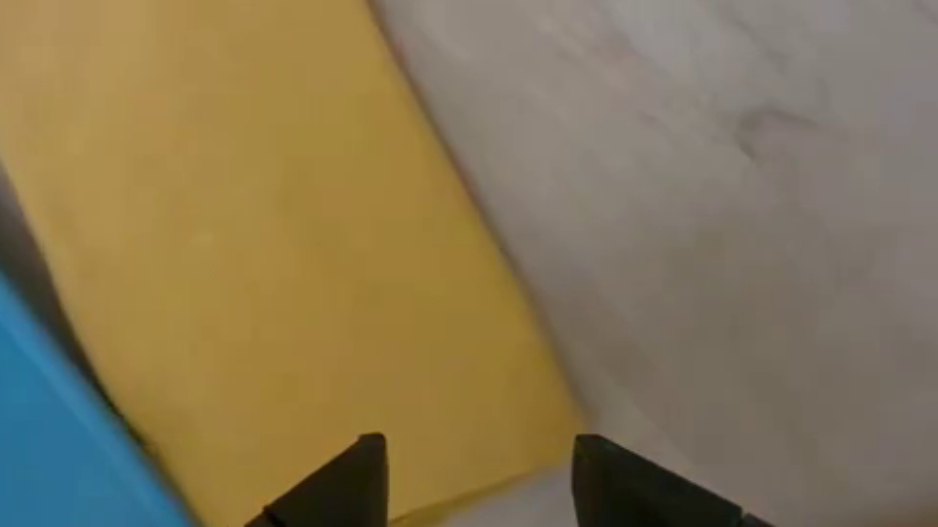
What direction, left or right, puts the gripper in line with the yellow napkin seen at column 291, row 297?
left
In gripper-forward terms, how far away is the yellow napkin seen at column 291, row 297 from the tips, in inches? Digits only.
2.1
